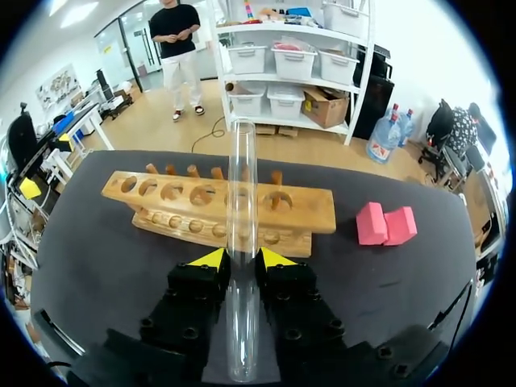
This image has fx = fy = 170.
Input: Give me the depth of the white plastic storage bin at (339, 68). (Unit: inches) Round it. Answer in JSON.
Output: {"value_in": 34}
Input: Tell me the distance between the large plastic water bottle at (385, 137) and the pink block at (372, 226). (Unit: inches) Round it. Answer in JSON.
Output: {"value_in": 56}
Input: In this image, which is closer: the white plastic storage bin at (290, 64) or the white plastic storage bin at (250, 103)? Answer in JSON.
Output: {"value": "white plastic storage bin at (290, 64)"}
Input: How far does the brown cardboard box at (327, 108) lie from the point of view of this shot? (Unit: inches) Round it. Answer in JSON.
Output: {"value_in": 44}
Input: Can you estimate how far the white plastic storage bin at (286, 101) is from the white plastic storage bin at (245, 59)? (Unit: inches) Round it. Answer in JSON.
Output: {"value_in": 18}
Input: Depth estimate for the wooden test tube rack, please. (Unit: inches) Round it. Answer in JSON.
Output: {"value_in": 5}
